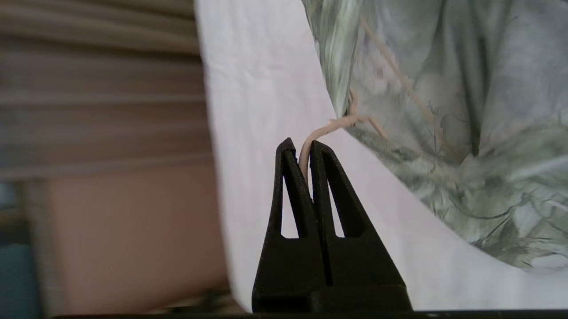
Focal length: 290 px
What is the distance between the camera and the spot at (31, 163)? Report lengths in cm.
Somewhere near 104 cm.
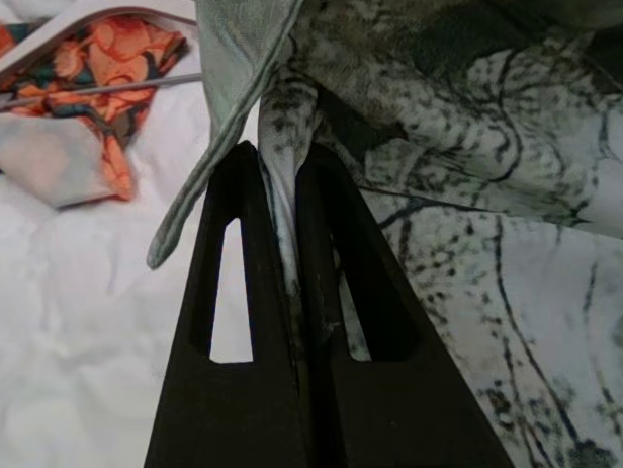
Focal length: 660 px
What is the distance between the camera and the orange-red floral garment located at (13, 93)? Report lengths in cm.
Somewhere near 74 cm.
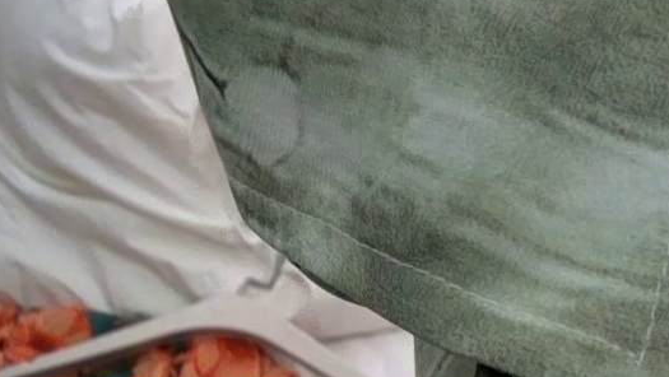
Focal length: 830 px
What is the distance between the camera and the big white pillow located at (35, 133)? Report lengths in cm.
Somewhere near 100 cm.
